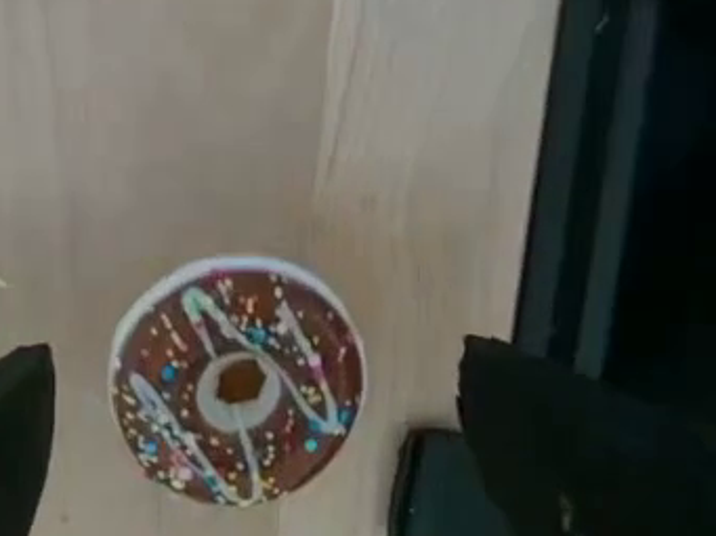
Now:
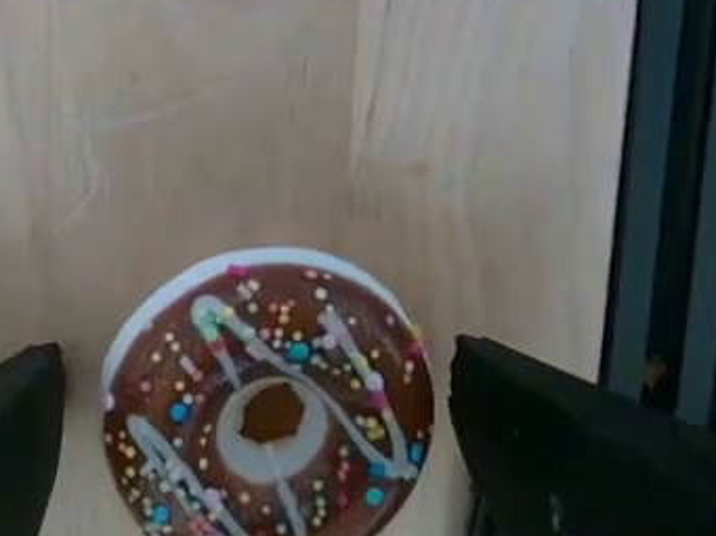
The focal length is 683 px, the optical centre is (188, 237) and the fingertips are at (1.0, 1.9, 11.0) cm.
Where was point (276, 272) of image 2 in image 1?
[245, 274]
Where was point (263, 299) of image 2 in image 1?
[235, 294]
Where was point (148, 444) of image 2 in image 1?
[144, 395]
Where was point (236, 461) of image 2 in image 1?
[209, 413]
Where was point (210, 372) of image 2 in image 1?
[193, 345]
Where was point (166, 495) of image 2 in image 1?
[155, 434]
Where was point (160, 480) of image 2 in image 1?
[151, 422]
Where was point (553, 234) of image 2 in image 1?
[473, 254]
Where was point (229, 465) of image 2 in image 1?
[204, 416]
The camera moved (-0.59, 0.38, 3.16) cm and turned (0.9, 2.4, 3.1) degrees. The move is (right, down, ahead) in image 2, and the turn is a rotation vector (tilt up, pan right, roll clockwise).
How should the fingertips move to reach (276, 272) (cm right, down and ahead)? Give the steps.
In image 1: (245, 274)
Lens distortion: small
With the camera's turn undone = (245, 274) rotated by (-0.9, -2.4, -3.1) degrees = (219, 282)
Shift in x = 219 − 276 = -57 px
Pixels from centre = 219 − 188 = 31 px
Depth = (focal length × move right − pixels from centre × move ahead) / shift = (683 × (-0.59) − 31 × 3.16) / (-57) = (-402.97 − 97.96) / (-57) = -500.93 / (-57) = 8.8 cm
Right of the camera = (x − centre x) × depth / focal length = (276 − 188) × 8.8 / 683 = 1.1 cm
Down from the camera = (y − centre y) × depth / focal length = (272 − 237) × 8.8 / 683 = 0.5 cm
From the fingertips = (right, down, depth) − fingertips = (1.1, 0.5, 8.8) − (1.0, 1.9, 11.0) = (0.1, -1.4, -2.2) cm
Between the fingers? no
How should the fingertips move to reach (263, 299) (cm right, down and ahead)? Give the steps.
In image 1: (235, 294)
Lens distortion: small
With the camera's turn undone = (235, 294) rotated by (-0.9, -2.4, -3.1) degrees = (210, 303)
Shift in x = 210 − 263 = -53 px
Pixels from centre = 210 − 188 = 22 px
Depth = (focal length × move right − pixels from centre × move ahead) / shift = (683 × (-0.59) − 22 × 3.16) / (-53) = (-402.97 − 69.52) / (-53) = -472.49 / (-53) = 8.9 cm
Right of the camera = (x − centre x) × depth / focal length = (263 − 188) × 8.9 / 683 = 1.0 cm
Down from the camera = (y − centre y) × depth / focal length = (299 − 237) × 8.9 / 683 = 0.8 cm
From the fingertips = (right, down, depth) − fingertips = (1.0, 0.8, 8.9) − (1.0, 1.9, 11.0) = (0.0, -1.1, -2.1) cm
Between the fingers? maybe
